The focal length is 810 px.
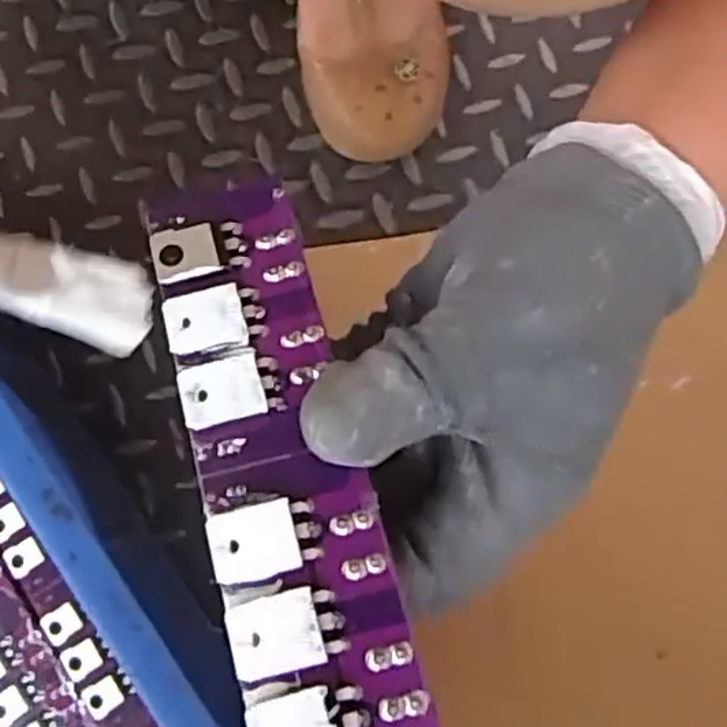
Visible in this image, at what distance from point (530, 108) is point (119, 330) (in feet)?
1.473

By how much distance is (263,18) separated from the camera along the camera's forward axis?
55.6 cm

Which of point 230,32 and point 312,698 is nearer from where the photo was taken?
point 312,698

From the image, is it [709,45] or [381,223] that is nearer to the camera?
[709,45]

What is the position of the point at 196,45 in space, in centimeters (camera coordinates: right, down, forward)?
(-11.7, -22.3, 54.7)

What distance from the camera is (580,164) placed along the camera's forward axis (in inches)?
9.27

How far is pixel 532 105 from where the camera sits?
22.64 inches

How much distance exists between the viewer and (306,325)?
21.1 centimetres

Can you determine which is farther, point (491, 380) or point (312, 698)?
point (491, 380)

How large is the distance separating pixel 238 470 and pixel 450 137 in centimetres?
41.9

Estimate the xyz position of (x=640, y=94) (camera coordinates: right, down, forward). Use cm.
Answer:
(8.3, -8.3, 26.0)

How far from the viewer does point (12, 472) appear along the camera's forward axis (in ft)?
0.995

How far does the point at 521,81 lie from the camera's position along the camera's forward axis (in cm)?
57.5

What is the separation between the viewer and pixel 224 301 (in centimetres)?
20.8

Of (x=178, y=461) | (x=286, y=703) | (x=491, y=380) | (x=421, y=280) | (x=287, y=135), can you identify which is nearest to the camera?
(x=286, y=703)

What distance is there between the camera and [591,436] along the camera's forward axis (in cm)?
21.4

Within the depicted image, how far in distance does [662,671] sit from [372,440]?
1.348ft

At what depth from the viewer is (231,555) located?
187 millimetres

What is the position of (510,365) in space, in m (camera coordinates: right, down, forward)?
(0.034, 0.000, 0.203)

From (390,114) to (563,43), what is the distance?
15.0 cm

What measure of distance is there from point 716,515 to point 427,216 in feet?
0.865

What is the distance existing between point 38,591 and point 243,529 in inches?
10.20

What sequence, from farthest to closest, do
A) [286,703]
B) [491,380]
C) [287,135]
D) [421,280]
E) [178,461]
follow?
[287,135] → [178,461] → [421,280] → [491,380] → [286,703]
